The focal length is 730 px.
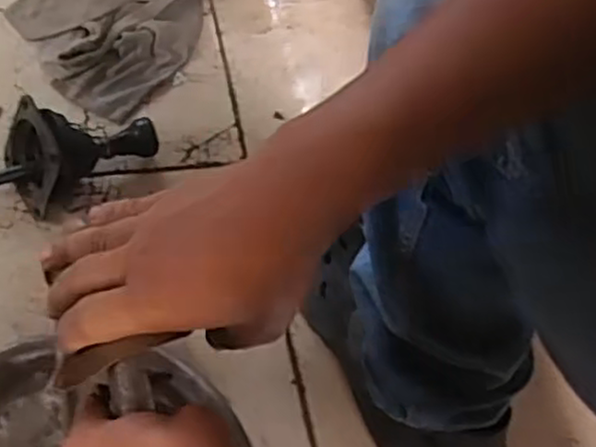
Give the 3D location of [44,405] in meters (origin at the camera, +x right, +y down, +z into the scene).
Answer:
(-0.220, 0.158, 0.628)

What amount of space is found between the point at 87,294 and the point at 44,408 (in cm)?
31.3

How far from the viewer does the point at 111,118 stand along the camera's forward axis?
0.806m

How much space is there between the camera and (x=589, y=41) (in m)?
0.322

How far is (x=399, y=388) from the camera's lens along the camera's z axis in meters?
0.584

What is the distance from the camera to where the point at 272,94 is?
86.8cm

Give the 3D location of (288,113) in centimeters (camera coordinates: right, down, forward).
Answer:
(-1.4, -12.9, 86.1)

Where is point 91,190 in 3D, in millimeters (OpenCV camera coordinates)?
(-223, -35, 767)

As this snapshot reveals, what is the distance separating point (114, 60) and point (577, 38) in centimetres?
62.3

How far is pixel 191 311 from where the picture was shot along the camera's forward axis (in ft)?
1.109

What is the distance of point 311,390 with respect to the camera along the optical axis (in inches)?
27.18

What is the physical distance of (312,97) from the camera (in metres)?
0.885

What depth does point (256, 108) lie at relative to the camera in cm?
85.4

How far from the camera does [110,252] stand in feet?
1.196
